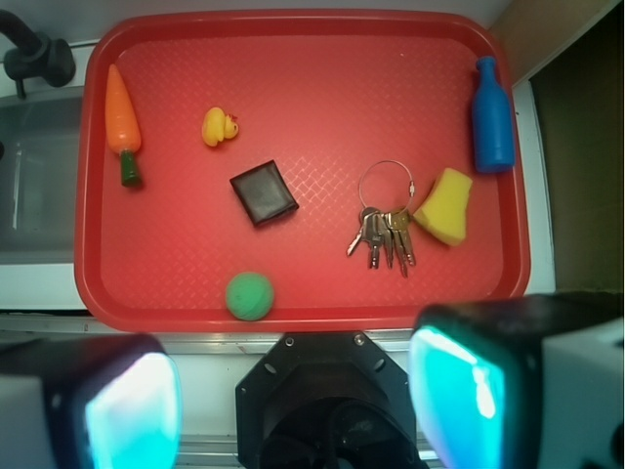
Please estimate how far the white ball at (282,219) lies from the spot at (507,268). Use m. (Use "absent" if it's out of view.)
absent
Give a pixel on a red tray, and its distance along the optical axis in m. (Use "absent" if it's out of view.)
(292,44), 0.318 m
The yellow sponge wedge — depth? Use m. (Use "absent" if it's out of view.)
0.293 m
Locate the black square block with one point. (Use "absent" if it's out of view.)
(263,192)
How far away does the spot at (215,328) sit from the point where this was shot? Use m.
0.279 m
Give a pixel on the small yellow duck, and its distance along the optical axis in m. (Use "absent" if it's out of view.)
(218,126), 0.290 m
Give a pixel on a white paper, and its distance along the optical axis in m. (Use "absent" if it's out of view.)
absent
